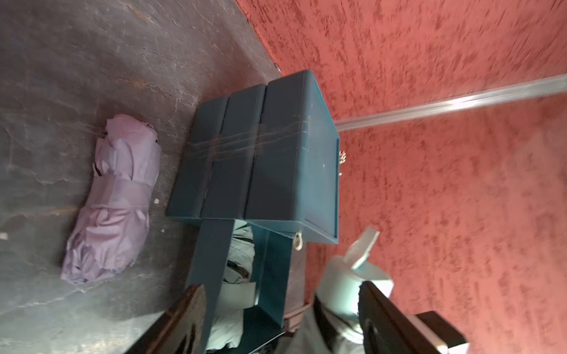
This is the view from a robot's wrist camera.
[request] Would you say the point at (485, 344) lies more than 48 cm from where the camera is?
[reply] Yes.
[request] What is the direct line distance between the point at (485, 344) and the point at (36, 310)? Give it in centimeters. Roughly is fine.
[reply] 96 cm.
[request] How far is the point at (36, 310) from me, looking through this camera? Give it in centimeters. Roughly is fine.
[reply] 20 cm.
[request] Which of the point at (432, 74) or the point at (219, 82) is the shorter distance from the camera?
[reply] The point at (219, 82).
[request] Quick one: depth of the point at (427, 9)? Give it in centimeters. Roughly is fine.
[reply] 53 cm.
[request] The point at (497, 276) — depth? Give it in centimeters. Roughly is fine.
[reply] 63 cm.
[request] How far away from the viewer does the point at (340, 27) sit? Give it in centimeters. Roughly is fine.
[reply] 59 cm.
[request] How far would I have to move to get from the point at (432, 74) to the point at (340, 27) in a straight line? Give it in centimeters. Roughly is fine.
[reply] 37 cm.
